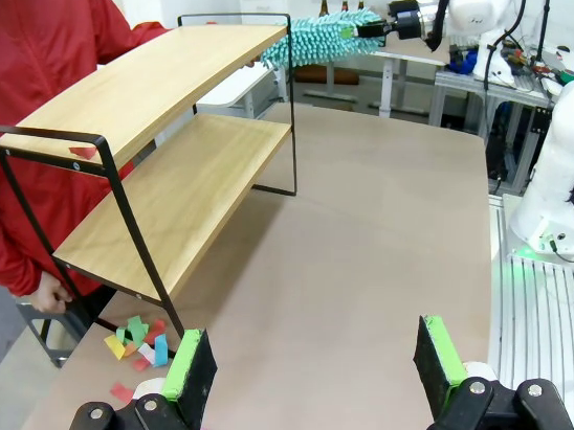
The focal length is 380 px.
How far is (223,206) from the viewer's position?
0.50 metres

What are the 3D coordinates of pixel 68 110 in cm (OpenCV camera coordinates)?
(-23.5, -11.3, 35.2)

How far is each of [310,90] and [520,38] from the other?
6.045ft

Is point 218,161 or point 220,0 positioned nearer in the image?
point 218,161

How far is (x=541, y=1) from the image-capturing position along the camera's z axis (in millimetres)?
2072

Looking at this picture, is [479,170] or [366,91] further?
[366,91]

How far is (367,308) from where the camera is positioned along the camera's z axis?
1.835ft

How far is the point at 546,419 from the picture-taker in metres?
0.07

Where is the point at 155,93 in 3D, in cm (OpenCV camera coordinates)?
(-13.4, -12.4, 35.9)

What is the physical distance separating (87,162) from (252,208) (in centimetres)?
47.9

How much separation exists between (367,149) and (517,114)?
178.3cm

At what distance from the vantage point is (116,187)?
11.16 inches

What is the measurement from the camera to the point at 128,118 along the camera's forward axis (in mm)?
319

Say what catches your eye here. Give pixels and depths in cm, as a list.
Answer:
- small red scrap [82,151]: 28.3 cm

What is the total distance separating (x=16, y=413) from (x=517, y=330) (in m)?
1.81

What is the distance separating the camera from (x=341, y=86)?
329.4cm

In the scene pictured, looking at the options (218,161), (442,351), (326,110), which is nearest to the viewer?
(442,351)

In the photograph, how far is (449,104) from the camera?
2661 millimetres
